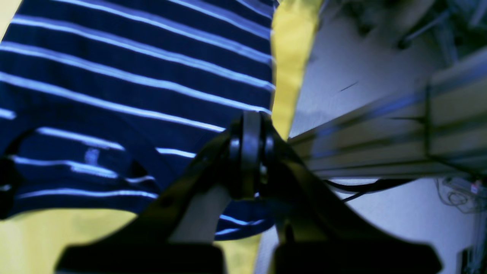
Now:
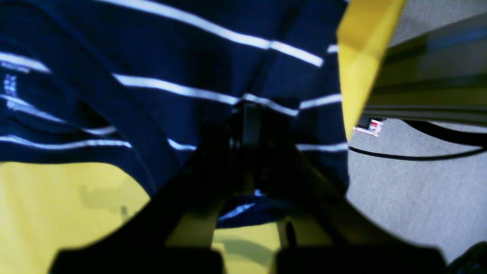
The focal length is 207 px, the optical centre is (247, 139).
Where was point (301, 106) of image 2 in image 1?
hidden
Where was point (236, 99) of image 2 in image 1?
hidden
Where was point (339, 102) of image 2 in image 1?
hidden
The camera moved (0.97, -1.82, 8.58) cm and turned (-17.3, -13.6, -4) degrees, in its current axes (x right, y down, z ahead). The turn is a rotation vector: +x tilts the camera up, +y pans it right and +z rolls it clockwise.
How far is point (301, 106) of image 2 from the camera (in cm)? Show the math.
In image 1: hidden, so can't triangulate
Depth ≈ 11.3 cm
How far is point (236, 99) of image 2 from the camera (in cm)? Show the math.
In image 1: hidden, so can't triangulate
Depth ≈ 10.9 cm
